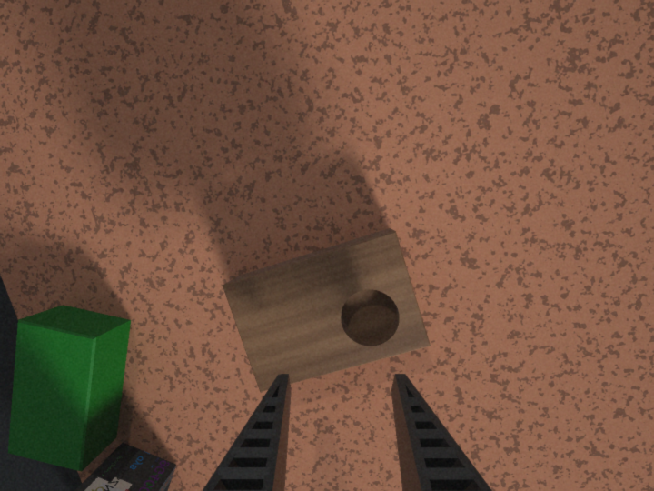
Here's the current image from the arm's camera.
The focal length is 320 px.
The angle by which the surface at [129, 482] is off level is 90°.
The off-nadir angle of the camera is 8°.
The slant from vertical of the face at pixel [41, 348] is 90°.
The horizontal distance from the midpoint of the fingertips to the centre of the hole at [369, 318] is 2.2 cm.
